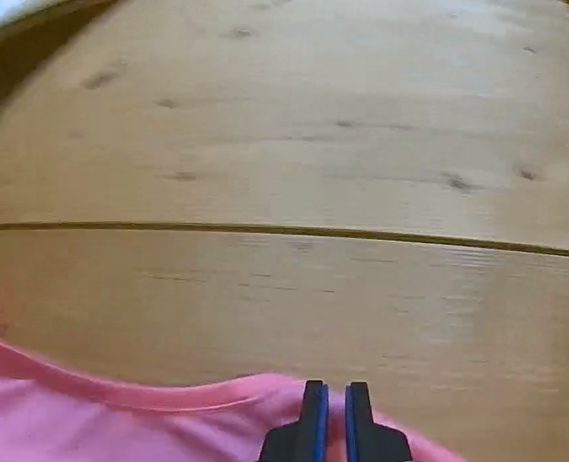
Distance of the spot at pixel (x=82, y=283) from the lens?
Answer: It's roughly 169mm from the lens.
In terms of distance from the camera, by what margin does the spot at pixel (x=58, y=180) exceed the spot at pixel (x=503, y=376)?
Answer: 103mm behind.
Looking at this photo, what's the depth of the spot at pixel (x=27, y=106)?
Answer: Depth: 310mm.
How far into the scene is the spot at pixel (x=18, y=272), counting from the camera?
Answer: The spot at pixel (x=18, y=272) sits about 179mm away.
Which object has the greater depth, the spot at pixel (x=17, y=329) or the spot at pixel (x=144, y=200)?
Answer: Farther: the spot at pixel (x=144, y=200)
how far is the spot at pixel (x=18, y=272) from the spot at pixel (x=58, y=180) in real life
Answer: roughly 66mm
